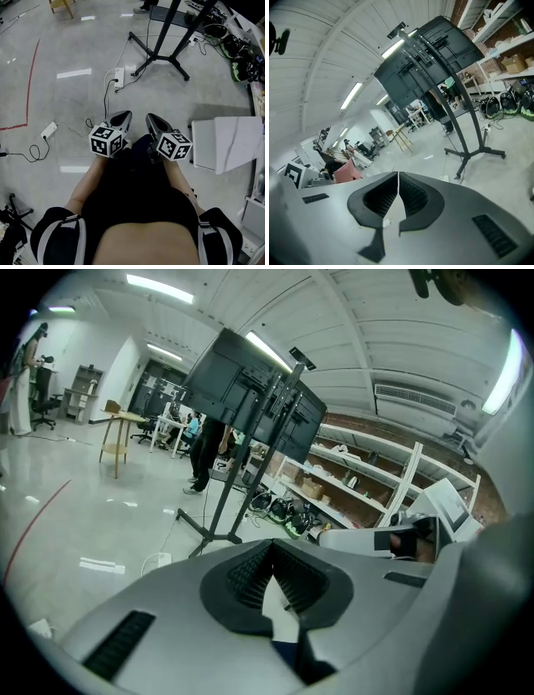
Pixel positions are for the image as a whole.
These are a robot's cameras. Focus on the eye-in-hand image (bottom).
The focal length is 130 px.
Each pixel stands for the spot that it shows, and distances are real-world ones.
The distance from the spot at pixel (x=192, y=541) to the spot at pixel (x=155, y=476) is 4.2 ft.
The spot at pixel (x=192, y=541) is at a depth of 3.0 ft.
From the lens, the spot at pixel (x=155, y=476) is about 4.9 ft away.
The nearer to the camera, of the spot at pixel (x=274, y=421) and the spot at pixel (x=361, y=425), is the spot at pixel (x=274, y=421).
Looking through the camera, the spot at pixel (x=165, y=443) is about 8.4 ft away.
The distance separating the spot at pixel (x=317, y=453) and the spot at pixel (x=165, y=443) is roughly 12.0 ft.
